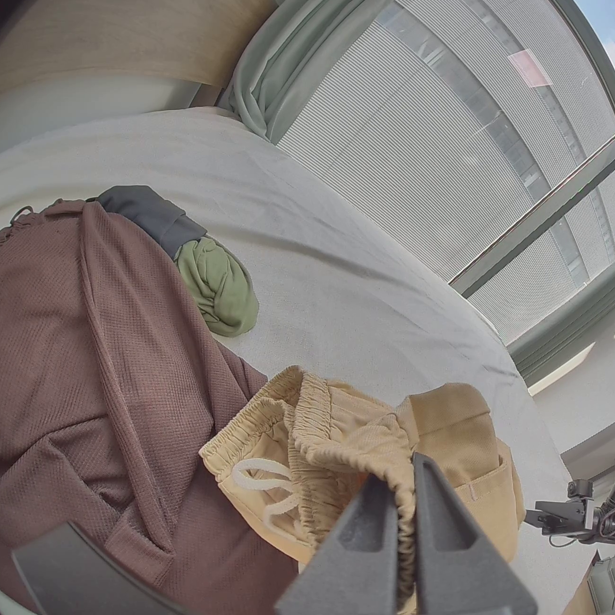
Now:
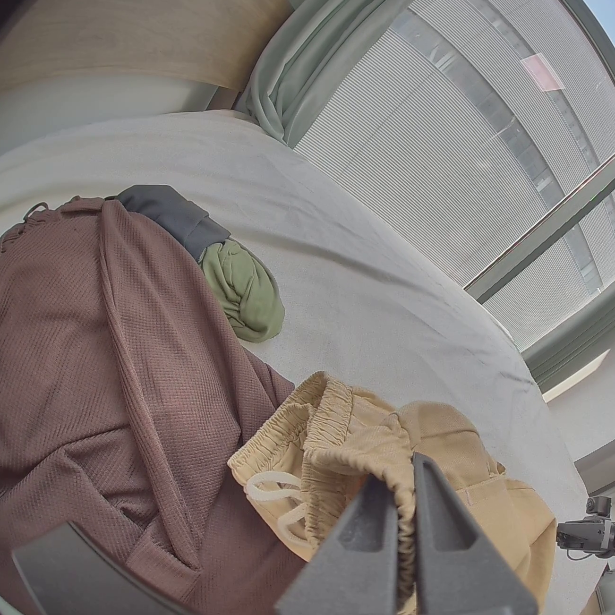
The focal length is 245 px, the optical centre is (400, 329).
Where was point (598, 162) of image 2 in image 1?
[585, 157]
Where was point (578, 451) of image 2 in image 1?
[564, 443]
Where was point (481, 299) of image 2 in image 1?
[465, 294]
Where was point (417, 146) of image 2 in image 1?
[401, 141]
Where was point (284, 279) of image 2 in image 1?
[260, 275]
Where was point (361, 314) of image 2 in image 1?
[338, 308]
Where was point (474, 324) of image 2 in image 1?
[457, 318]
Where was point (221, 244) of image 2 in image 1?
[197, 241]
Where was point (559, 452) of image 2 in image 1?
[544, 445]
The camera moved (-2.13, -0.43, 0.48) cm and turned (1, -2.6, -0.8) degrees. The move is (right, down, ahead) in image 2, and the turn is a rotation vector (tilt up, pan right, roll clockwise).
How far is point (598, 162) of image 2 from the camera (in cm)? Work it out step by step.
Same point in image 1: (585, 157)
Lens distortion: too large to triangulate
Estimated depth: about 105.1 cm
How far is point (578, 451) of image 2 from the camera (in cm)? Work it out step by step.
Same point in image 1: (564, 443)
Lens distortion: too large to triangulate
Estimated depth: about 154.9 cm
